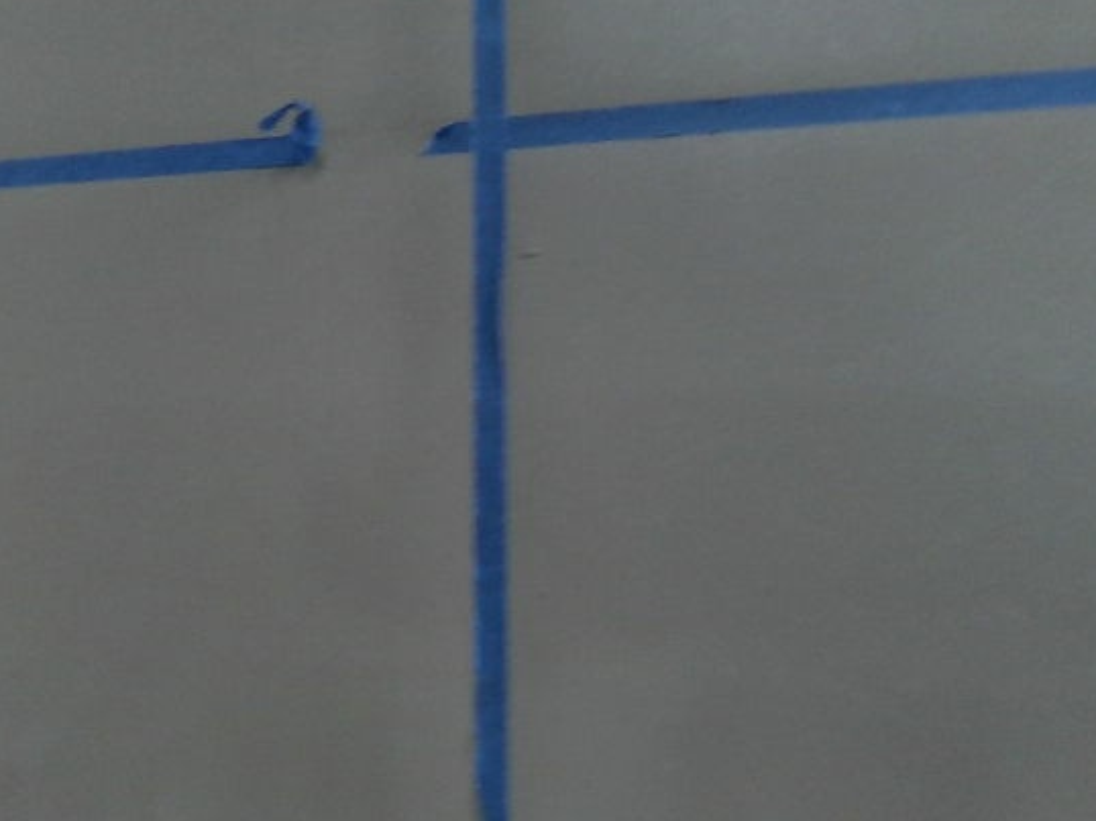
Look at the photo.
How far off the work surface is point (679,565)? 0 mm
